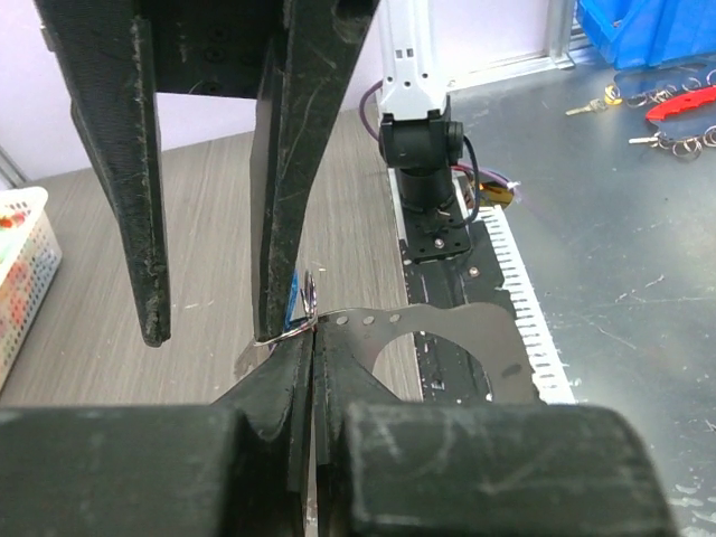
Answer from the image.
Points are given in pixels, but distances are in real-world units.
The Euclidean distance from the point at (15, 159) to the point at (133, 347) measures five hundred eighty-three millimetres.
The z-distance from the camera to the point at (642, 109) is six hundred seventy-four millimetres.
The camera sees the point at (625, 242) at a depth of five hundred thirty-seven millimetres.
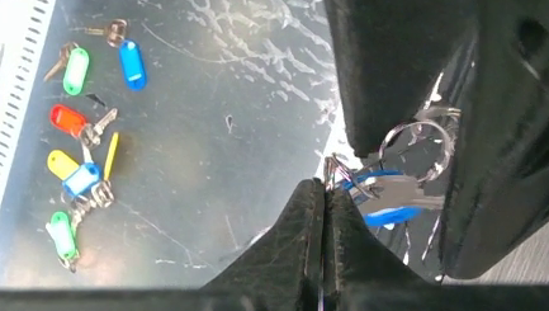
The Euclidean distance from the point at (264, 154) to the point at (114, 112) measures one hundred seventy-one millimetres.
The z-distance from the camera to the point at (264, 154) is four hundred eighty-seven millimetres.
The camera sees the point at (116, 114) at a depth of five hundred sixty millimetres.
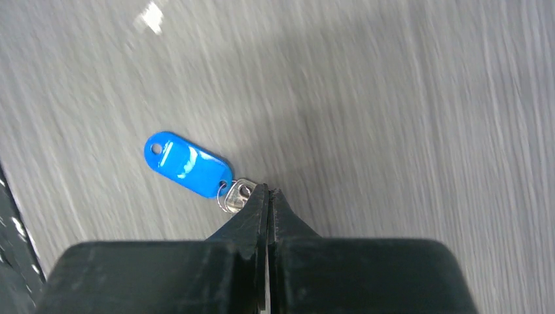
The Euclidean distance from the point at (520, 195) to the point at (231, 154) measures one hundred sixty millimetres.
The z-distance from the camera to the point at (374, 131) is one hundred forty-eight millimetres.
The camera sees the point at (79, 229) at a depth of one hundred fifty-five millimetres.
